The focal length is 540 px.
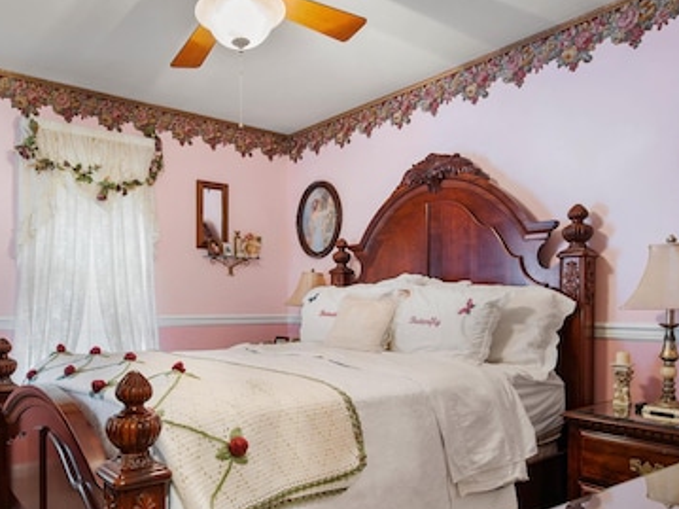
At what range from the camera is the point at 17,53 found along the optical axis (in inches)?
122

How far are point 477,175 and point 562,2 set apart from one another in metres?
0.94

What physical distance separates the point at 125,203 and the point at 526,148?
2.62 metres

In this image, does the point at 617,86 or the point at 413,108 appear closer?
the point at 617,86

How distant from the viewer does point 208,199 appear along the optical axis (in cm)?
436

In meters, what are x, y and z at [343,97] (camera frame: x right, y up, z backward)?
(-0.01, 1.13, -4.13)

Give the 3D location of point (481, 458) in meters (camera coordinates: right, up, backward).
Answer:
(0.55, -0.82, -2.22)

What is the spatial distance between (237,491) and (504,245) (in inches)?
92.5

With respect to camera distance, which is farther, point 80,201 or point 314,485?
point 80,201

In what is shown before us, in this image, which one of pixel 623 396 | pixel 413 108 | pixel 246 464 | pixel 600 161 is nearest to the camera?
pixel 246 464

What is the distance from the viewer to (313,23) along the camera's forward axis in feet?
8.01

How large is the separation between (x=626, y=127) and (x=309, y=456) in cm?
237

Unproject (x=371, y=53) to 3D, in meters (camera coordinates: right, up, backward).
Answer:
(0.16, 1.18, -3.44)

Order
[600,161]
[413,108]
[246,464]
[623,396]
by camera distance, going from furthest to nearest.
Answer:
[413,108], [600,161], [623,396], [246,464]

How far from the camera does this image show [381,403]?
6.44 ft

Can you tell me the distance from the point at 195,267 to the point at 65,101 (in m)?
1.53

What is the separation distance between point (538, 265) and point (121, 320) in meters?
2.68

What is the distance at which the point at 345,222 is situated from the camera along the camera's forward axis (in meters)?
4.42

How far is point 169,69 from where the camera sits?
343 cm

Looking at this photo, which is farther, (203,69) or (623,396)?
(203,69)

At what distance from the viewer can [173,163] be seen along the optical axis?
4.14m

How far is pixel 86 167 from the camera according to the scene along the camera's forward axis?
3554mm

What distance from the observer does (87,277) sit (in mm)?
3530
